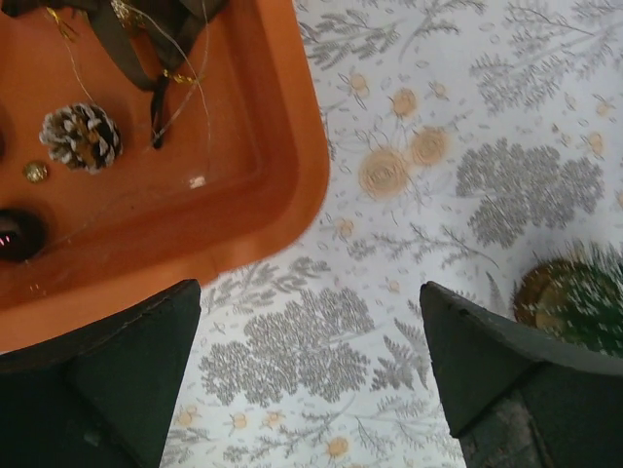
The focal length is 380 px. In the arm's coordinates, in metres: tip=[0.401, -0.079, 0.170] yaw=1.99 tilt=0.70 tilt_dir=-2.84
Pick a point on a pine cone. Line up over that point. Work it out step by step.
Pine cone: pixel (81, 136)
Spot straight below the gripper: (291, 228)
Gap right in the image ≈ -0.132 m
Gap up in the image ≈ 0.064 m
Image right, in the arm's axes = (cos(yaw), sin(yaw)) = (cos(1.99), sin(1.99)) = (-0.407, 0.913)
Image up, in the arm's axes = (-sin(yaw), cos(yaw)) = (-0.913, -0.407)
Move = gap right × image right + gap up × image up = -0.132 × (-0.407, 0.913) + 0.064 × (-0.913, -0.407) = (-0.005, -0.147) m
New position = tip + move = (0.401, -0.079) + (-0.005, -0.147) = (0.396, -0.226) m
Distance to move = √((-0.005)² + (-0.147)²) = 0.147 m
Lined up before the move (within 0.02 m)? 0.147 ≥ 0.02, so no
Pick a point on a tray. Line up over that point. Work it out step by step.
Tray: pixel (302, 146)
Spot straight below the gripper: (291, 228)
Gap right in the image ≈ 0.001 m
Gap up in the image ≈ 0.056 m
Image right, in the arm's axes = (cos(yaw), sin(yaw)) = (cos(1.99), sin(1.99)) = (-0.407, 0.913)
Image up, in the arm's axes = (-sin(yaw), cos(yaw)) = (-0.913, -0.407)
Move = gap right × image right + gap up × image up = 0.001 × (-0.407, 0.913) + 0.056 × (-0.913, -0.407) = (-0.052, -0.022) m
New position = tip + move = (0.401, -0.079) + (-0.052, -0.022) = (0.349, -0.101) m
Distance to move = √((-0.052)² + (-0.022)²) = 0.056 m
Lined up before the move (within 0.02 m)? 0.056 ≥ 0.02, so no
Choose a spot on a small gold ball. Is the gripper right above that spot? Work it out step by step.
Small gold ball: pixel (35, 173)
Spot straight below the gripper: (291, 228)
Gap right in the image ≈ -0.179 m
Gap up in the image ≈ 0.043 m
Image right, in the arm's axes = (cos(yaw), sin(yaw)) = (cos(1.99), sin(1.99)) = (-0.407, 0.913)
Image up, in the arm's axes = (-sin(yaw), cos(yaw)) = (-0.913, -0.407)
Move = gap right × image right + gap up × image up = -0.179 × (-0.407, 0.913) + 0.043 × (-0.913, -0.407) = (0.034, -0.181) m
New position = tip + move = (0.401, -0.079) + (0.034, -0.181) = (0.435, -0.260) m
Distance to move = √(0.034² + (-0.181)²) = 0.184 m
Lined up (within 0.02 m)? 0.184 ≥ 0.02, so no
